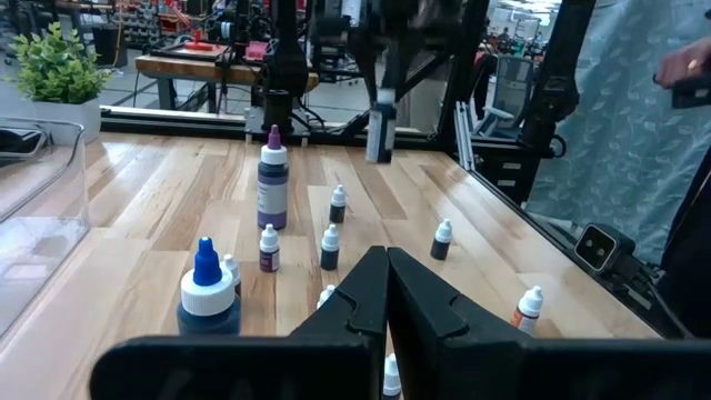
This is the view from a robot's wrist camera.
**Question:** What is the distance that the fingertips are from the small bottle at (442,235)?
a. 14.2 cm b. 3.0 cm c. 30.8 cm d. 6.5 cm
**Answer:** c.

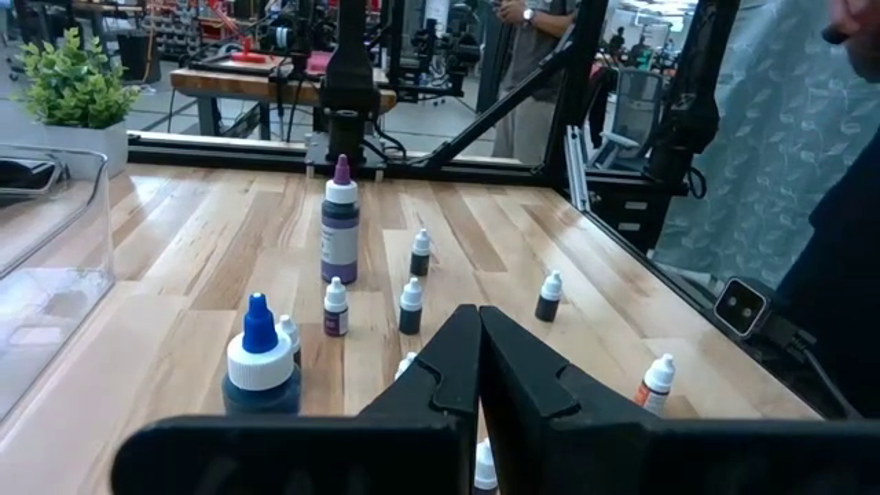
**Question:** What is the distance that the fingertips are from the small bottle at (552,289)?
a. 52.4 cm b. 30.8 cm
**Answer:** b.

